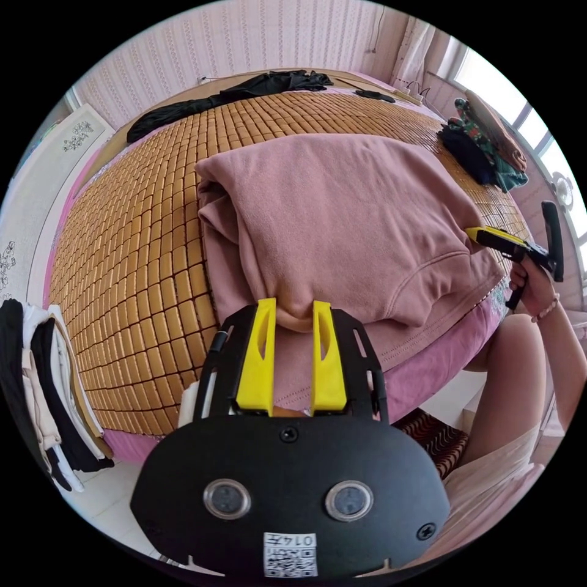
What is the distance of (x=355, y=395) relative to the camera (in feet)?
0.21

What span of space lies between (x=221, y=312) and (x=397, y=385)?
0.807ft

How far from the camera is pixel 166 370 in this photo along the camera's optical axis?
0.611 ft

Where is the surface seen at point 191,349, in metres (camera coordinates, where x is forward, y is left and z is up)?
(0.192, 0.136, -0.065)

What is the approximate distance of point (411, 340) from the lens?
20.1 centimetres

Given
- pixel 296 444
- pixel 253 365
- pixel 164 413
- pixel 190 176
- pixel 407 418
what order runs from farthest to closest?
pixel 407 418, pixel 190 176, pixel 164 413, pixel 253 365, pixel 296 444

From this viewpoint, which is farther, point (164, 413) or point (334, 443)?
point (164, 413)

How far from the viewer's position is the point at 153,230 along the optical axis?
8.93 inches

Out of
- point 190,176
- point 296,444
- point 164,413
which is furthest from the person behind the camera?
point 190,176

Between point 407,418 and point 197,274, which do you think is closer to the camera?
point 197,274

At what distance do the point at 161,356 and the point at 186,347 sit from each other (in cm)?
5.2

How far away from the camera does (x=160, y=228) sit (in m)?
0.23

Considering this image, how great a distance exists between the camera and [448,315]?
206 mm

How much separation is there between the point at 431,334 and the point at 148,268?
0.44 metres

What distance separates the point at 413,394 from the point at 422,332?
9.3cm

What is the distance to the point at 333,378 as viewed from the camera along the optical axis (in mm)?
70

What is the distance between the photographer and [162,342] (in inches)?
7.59

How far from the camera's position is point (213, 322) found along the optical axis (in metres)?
0.20

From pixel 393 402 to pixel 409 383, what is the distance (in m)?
0.04

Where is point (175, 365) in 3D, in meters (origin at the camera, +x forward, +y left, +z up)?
(0.188, 0.164, -0.090)

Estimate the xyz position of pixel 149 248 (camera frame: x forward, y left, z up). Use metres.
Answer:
(0.222, 0.251, 0.086)

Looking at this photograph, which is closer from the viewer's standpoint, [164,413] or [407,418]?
[164,413]

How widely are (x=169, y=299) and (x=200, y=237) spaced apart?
0.330 ft
